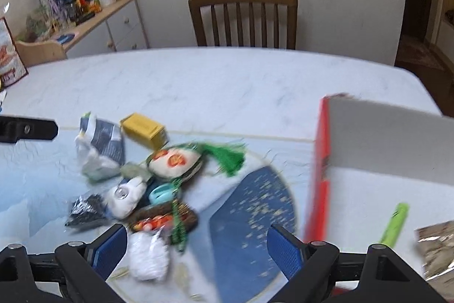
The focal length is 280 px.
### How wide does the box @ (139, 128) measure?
approximately 40 millimetres

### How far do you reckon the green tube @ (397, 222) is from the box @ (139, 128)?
approximately 373 millimetres

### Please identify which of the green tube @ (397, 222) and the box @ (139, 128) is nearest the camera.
the green tube

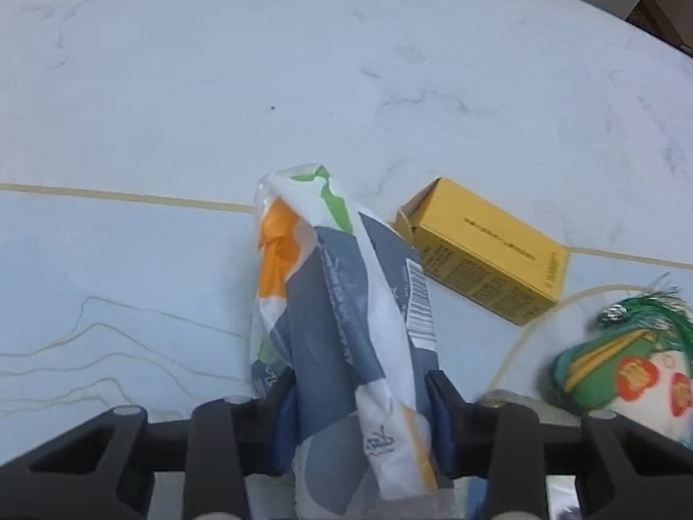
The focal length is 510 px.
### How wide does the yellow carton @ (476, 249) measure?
approximately 41 millimetres

